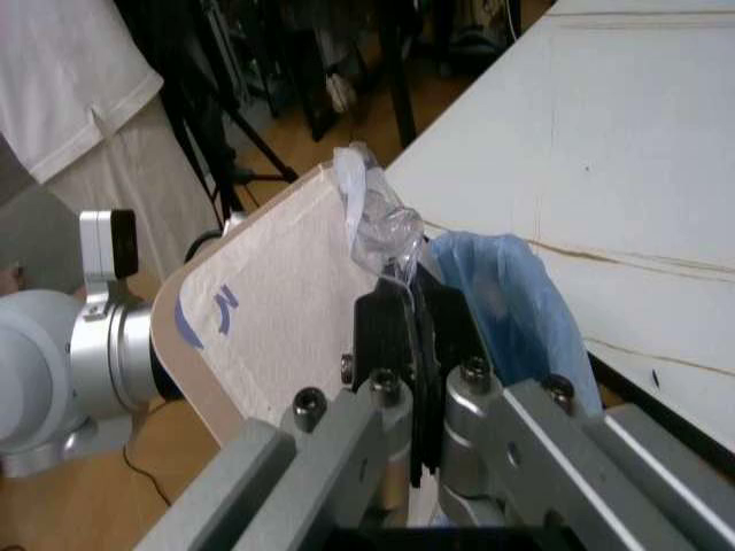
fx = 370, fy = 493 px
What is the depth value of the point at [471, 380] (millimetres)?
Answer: I'd say 90mm.
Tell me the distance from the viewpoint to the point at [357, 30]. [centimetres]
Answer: Close to 209.8cm.
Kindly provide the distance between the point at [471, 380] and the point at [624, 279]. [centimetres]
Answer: Around 32.5cm.
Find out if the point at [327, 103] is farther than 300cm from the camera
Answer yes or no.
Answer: No.
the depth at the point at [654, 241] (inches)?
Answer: Looks like 13.6in.
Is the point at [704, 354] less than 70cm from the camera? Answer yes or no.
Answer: Yes.
